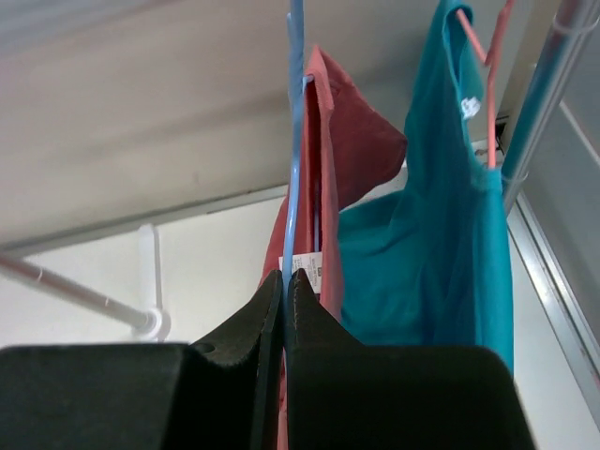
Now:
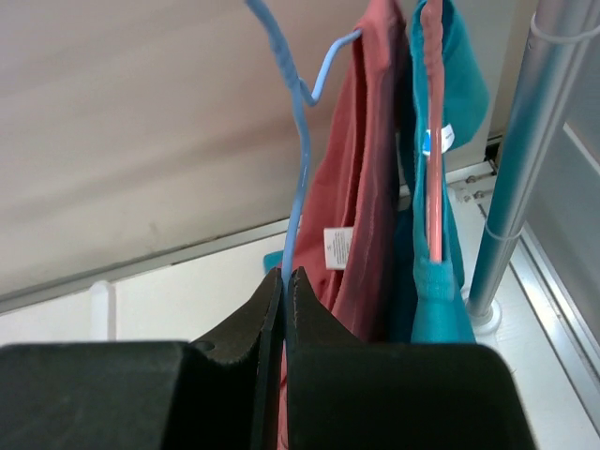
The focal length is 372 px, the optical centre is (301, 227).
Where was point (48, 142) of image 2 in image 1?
[122, 96]
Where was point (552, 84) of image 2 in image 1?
[558, 65]
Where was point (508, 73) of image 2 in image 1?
[517, 60]
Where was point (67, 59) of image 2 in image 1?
[155, 23]
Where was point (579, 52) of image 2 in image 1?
[577, 45]
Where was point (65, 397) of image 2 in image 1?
on the gripper
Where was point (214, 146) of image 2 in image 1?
[261, 108]
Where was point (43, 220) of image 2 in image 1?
[101, 167]
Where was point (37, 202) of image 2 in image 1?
[100, 149]
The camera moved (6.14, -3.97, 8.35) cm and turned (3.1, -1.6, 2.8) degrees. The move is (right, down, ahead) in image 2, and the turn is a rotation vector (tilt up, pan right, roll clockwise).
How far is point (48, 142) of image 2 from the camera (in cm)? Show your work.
In image 1: (122, 96)
Lens distortion: small
Corrected for the turn = (122, 96) rotated by (-3.1, 1.6, -2.8) degrees = (132, 128)
Parallax in x = 132 − 48 = 84 px
Pixels from centre = 132 − 301 = -169 px
Depth = (focal length × move right − pixels from centre × move ahead) ÷ parallax = (372 × 6.14 − (-169) × 8.35) ÷ 84 = (2284.08 − (-1411.15)) ÷ 84 = 3695.23 ÷ 84 = 44.0 cm
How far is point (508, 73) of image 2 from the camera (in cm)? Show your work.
In image 1: (517, 60)
Lens distortion: small
Corrected for the turn = (517, 60) rotated by (-3.1, 1.6, -2.8) degrees = (518, 71)
Parallax in x = 518 − 508 = 10 px
Pixels from centre = 518 − 301 = 217 px
Depth = (focal length × move right − pixels from centre × move ahead) ÷ parallax = (372 × 6.14 − 217 × 8.35) ÷ 10 = (2284.08 − 1811.95) ÷ 10 = 472.13 ÷ 10 = 47.2 cm
